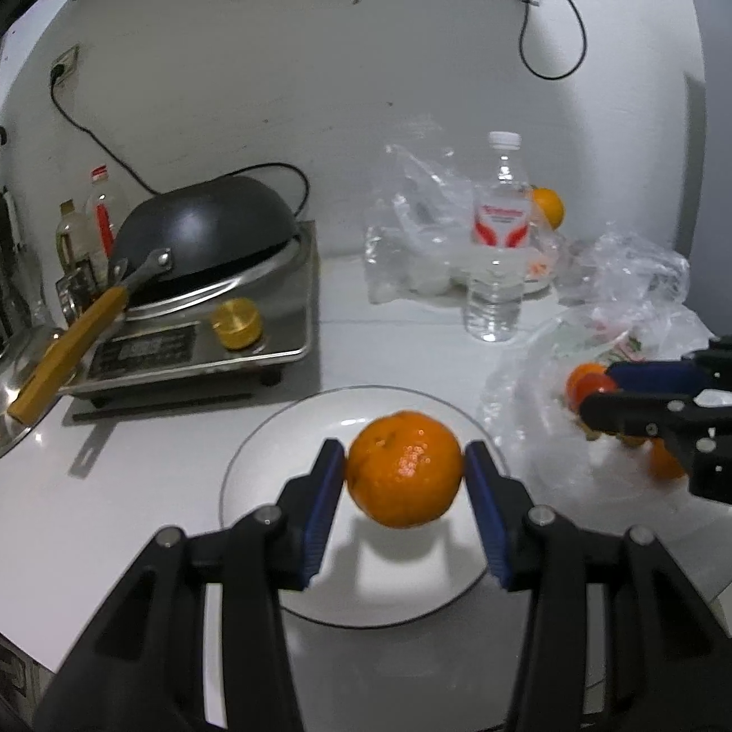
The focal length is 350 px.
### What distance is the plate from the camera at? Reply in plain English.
Close to 23 cm.

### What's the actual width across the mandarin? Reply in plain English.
Approximately 4 cm.

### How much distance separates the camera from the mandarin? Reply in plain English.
That's 11 cm.

